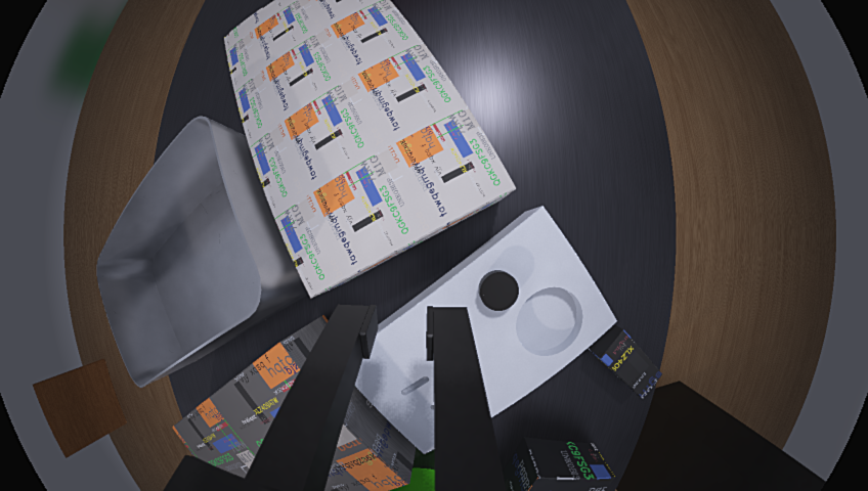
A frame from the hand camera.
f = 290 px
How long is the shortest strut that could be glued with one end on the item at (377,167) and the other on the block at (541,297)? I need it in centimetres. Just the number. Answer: 1.8
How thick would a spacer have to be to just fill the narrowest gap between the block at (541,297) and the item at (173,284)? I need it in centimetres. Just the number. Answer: 5.1
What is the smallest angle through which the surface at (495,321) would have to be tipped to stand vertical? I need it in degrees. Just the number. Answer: 90
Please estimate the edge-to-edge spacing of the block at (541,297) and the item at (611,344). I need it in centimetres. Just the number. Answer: 2.0
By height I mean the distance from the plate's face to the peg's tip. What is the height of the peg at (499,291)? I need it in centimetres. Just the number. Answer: 0.9
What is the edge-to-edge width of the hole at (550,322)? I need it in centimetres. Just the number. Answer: 4.5
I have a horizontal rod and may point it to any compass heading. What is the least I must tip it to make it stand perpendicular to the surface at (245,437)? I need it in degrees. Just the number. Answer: 90
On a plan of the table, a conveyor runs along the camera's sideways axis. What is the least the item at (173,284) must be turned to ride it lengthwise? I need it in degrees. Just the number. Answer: 29
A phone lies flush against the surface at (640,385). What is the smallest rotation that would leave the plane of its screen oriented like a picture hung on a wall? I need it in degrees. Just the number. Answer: 90
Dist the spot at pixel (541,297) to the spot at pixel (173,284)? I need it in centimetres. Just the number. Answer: 36.4
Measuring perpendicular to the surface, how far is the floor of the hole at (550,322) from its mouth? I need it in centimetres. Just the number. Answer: 1.0
